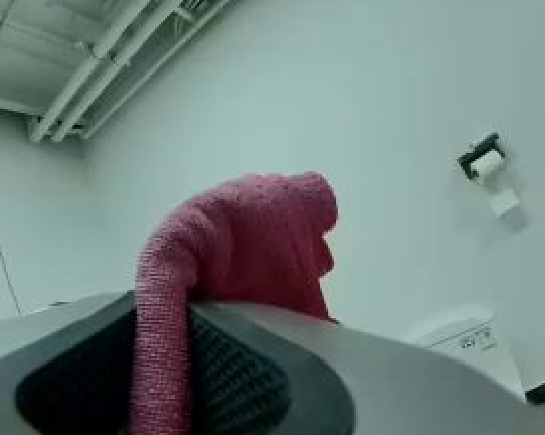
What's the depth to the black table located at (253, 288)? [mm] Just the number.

not in the image

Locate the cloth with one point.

(163, 325)

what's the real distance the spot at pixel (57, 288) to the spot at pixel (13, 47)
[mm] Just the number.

1691

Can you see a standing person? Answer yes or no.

no

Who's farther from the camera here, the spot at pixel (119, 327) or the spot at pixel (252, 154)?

spot at pixel (252, 154)

